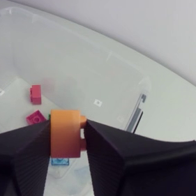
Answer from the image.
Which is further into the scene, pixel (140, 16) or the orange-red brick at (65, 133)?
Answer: pixel (140, 16)
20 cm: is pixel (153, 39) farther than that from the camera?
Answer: yes
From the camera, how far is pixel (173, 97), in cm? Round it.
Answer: 46 cm
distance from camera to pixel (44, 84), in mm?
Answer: 323 mm
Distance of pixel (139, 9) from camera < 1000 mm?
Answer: yes
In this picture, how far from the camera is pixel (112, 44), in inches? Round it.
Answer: 20 in
